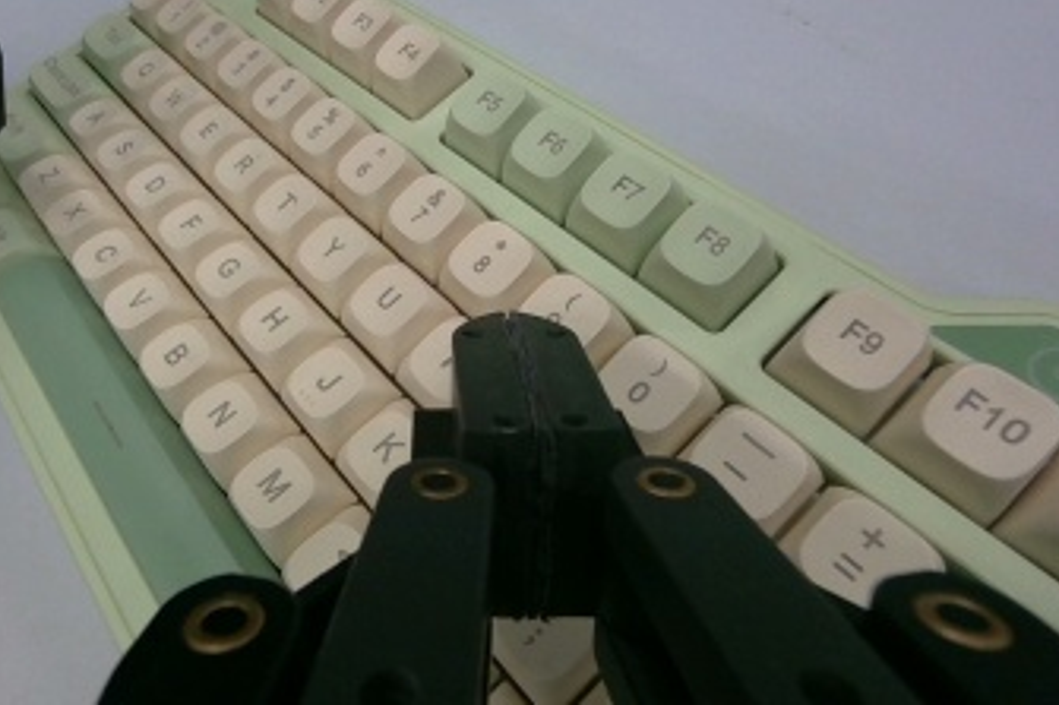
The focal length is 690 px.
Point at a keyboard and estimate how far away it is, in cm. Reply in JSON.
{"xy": [282, 181], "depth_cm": 15.7}
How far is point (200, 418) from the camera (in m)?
0.130
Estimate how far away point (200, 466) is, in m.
0.132
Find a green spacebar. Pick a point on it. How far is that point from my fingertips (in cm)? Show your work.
Where the fingertips would meet: at (502, 365), depth ~ 11.2 cm
Green spacebar: at (191, 542), depth ~ 11.9 cm
Ahead = object depth - fingertip depth = 11.9 - 11.2 = 0.7 cm
Right of the fingertips ~ -5.3 cm
Down from the fingertips ~ 3.1 cm
Straight-line distance = sqrt(ahead**2 + right**2 + down**2) = sqrt(0.7**2 + (-5.3)**2 + 3.1**2) = 6.2 cm
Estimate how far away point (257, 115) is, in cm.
17.1
